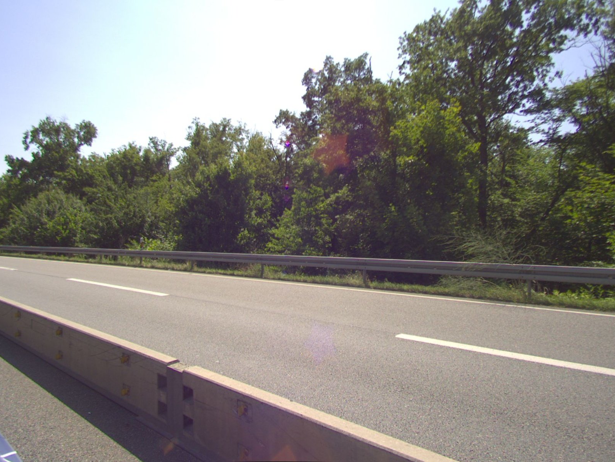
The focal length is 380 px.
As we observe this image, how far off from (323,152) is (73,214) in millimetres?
25863

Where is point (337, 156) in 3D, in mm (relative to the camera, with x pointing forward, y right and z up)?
(17768, 1360, 3305)

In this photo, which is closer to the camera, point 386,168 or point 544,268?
point 544,268

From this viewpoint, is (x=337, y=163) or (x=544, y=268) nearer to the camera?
(x=544, y=268)

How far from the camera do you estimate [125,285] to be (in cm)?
1120

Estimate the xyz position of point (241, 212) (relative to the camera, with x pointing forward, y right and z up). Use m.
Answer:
(19.78, -3.45, 0.93)

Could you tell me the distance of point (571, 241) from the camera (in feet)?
84.8

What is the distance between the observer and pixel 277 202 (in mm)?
31831

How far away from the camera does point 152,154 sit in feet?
150

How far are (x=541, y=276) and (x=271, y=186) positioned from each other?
75.5ft

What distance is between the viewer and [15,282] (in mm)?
12219

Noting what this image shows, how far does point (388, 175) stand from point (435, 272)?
24.9ft

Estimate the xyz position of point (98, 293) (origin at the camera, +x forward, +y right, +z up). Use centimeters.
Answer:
(982, -554, -160)

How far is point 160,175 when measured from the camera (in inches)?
1525

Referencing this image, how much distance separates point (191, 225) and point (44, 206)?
23.2 meters

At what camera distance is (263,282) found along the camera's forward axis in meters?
12.0

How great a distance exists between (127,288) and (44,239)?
25467mm

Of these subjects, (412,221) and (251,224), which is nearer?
(412,221)

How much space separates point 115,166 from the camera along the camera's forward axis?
133ft

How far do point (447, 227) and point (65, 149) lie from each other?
199ft

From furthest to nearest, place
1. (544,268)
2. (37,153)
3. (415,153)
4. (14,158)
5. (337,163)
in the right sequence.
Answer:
(37,153) → (14,158) → (337,163) → (415,153) → (544,268)

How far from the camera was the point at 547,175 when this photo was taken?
81.6 ft

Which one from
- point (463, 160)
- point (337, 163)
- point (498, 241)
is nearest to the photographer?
point (498, 241)
